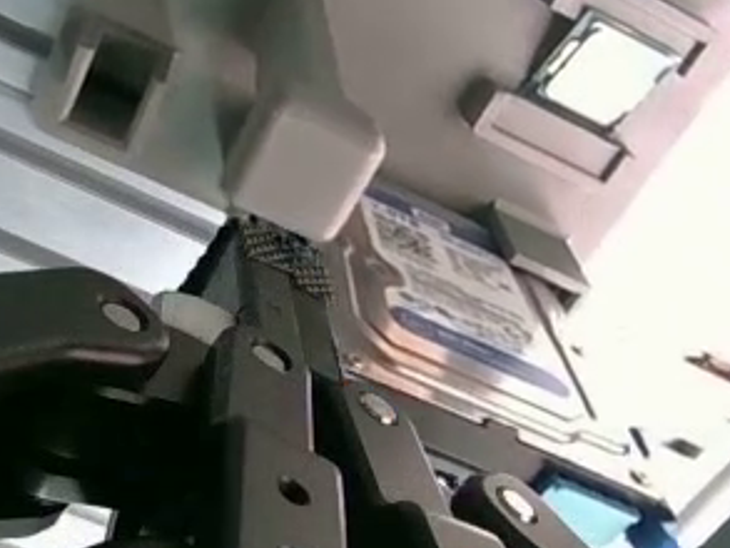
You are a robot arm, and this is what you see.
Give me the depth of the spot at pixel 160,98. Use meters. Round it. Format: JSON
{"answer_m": 0.32}
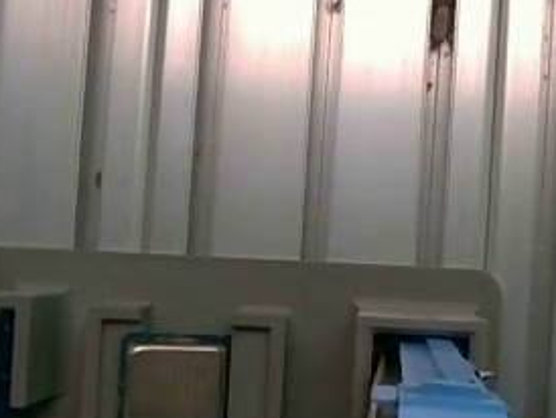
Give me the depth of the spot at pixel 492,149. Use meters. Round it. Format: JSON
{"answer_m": 0.27}
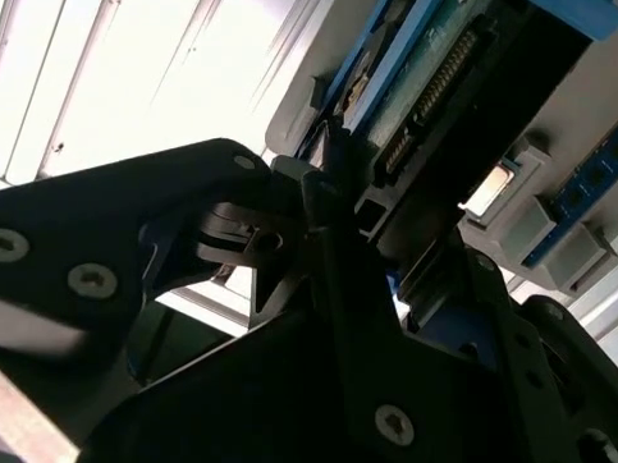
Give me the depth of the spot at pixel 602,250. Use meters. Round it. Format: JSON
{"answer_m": 0.27}
